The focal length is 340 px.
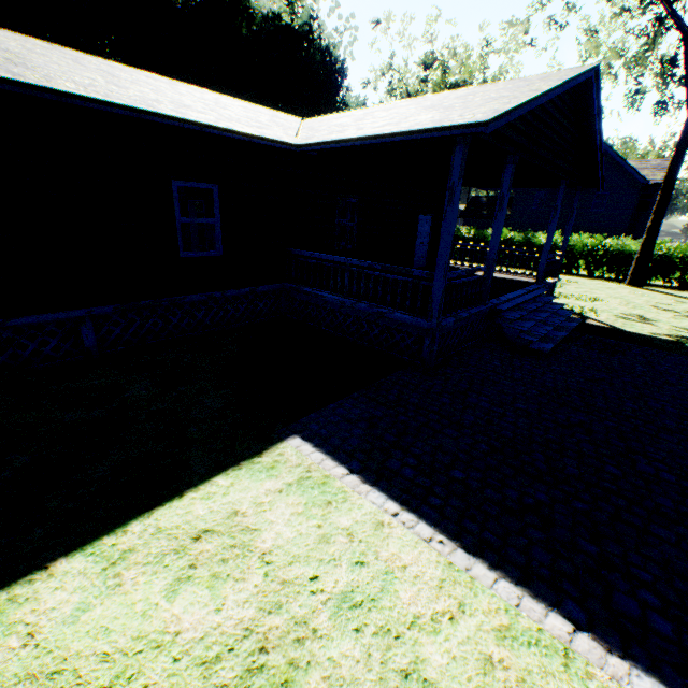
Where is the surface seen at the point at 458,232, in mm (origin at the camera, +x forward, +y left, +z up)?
(28641, -9532, 9263)

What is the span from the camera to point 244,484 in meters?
4.12

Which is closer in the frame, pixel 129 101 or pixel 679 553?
pixel 679 553

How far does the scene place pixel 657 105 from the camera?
18922mm

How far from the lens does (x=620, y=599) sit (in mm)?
3074

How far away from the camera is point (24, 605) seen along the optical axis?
278 cm

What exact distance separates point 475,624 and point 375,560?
0.94 metres

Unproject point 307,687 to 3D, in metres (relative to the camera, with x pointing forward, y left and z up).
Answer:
(2.39, 0.25, -2.39)

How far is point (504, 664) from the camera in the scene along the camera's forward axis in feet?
8.46

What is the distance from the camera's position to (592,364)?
8258 millimetres

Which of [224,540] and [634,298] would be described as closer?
[224,540]

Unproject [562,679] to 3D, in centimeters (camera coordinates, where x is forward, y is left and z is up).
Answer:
(251, -160, -245)

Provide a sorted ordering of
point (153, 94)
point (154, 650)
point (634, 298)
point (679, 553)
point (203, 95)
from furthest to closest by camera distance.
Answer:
point (634, 298), point (203, 95), point (153, 94), point (679, 553), point (154, 650)

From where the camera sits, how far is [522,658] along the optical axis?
2.62 m

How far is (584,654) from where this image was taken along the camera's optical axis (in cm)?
266

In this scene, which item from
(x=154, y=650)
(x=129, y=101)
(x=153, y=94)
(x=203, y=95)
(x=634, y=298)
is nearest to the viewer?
(x=154, y=650)

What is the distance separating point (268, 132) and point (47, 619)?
28.3 feet

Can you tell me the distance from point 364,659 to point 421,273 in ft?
19.9

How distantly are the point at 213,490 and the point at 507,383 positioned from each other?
5.85 metres

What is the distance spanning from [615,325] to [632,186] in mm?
26809

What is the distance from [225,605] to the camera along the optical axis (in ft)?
9.37

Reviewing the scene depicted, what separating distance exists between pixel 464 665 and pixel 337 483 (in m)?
2.05

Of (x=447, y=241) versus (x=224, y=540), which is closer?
(x=224, y=540)
